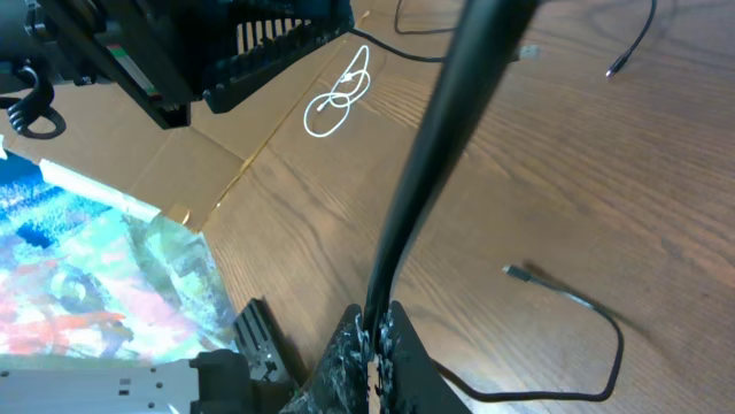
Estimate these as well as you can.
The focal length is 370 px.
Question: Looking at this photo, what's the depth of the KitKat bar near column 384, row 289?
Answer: no KitKat bar in this image

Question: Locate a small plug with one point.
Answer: column 518, row 273

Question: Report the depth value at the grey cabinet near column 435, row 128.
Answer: grey cabinet not found

